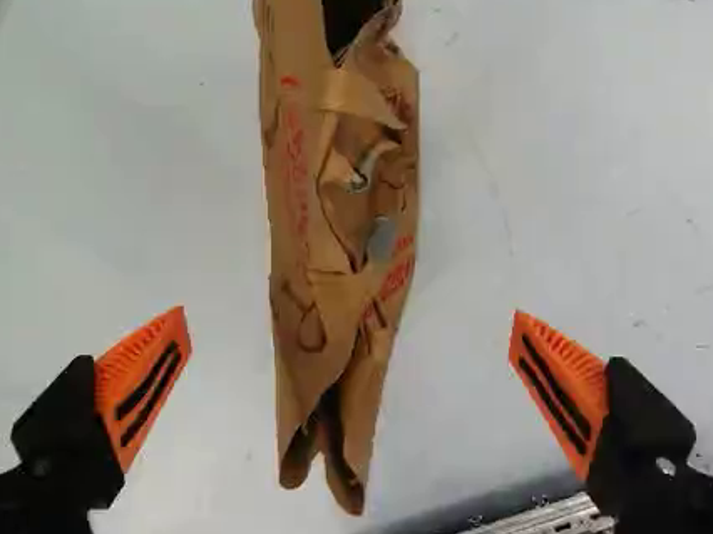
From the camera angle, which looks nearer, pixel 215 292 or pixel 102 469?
pixel 102 469

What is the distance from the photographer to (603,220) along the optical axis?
522 mm

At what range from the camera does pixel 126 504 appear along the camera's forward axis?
70.4 centimetres

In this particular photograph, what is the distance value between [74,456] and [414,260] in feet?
1.50

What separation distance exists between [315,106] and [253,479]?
2.145 ft

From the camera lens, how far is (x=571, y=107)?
48.2 cm

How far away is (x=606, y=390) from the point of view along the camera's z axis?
12.9 cm

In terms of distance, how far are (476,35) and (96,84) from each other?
1.611 ft

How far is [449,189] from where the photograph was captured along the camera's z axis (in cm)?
51.9

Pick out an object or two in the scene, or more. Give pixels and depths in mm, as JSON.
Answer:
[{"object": "brown paper bag", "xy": [343, 203], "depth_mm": 220}]

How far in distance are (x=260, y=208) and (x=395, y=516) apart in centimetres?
53.9

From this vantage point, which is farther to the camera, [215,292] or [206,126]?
[215,292]

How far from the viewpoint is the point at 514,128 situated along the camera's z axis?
49.2cm

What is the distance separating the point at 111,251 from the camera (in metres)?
0.57

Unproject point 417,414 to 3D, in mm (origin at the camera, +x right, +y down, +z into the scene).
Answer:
(91, 221, 619)

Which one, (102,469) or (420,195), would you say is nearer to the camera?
(102,469)

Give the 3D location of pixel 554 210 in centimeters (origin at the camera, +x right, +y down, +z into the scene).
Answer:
(25.9, -7.4, 52.1)

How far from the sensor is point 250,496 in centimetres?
68.2
